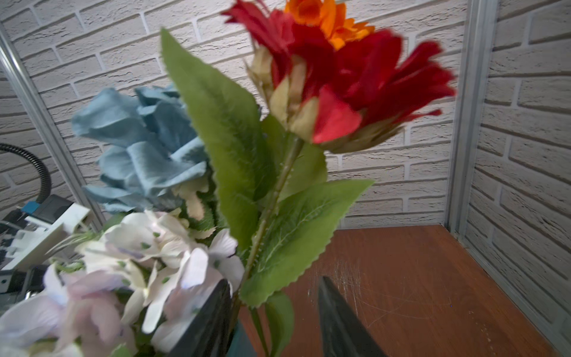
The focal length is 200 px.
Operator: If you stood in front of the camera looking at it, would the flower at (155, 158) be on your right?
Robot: Yes
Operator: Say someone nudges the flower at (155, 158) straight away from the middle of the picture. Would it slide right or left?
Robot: Left
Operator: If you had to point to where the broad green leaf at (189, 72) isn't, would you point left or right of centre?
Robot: Right
